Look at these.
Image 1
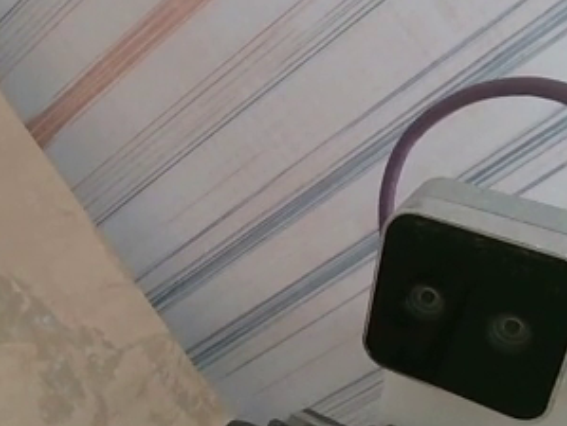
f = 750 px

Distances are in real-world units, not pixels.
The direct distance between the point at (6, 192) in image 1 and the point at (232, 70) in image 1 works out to 243 millimeters.
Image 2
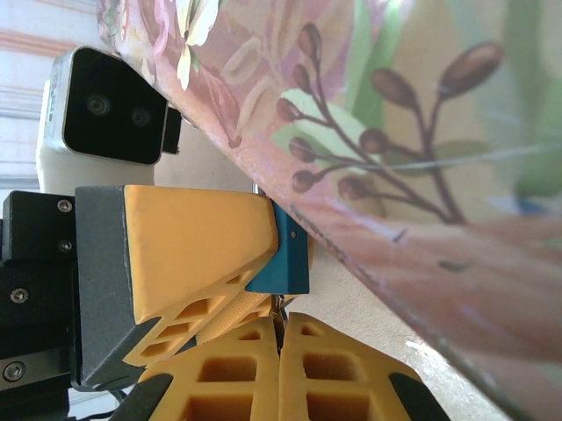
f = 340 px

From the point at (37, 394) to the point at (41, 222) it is 53 millimeters.
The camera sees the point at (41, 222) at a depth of 113 millimeters.
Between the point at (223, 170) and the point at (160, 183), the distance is 160 millimeters.
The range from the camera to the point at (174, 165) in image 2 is 330 millimeters.
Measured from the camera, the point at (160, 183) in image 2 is 372 millimeters away.
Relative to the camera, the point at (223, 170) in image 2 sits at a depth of 241 millimeters.
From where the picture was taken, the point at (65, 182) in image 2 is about 124 millimeters away.
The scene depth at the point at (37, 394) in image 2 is 102 millimeters.
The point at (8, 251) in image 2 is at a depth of 105 millimeters.
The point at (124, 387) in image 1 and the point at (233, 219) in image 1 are 216 millimeters apart.
